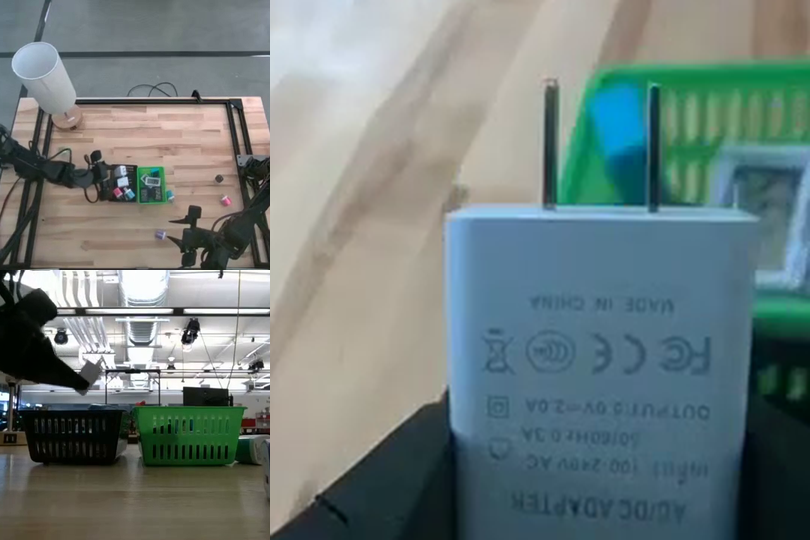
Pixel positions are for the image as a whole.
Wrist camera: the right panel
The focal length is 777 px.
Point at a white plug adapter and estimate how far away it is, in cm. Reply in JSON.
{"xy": [600, 421], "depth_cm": 9.1}
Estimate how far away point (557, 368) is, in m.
0.090
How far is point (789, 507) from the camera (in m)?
0.082
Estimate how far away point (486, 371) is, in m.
0.091
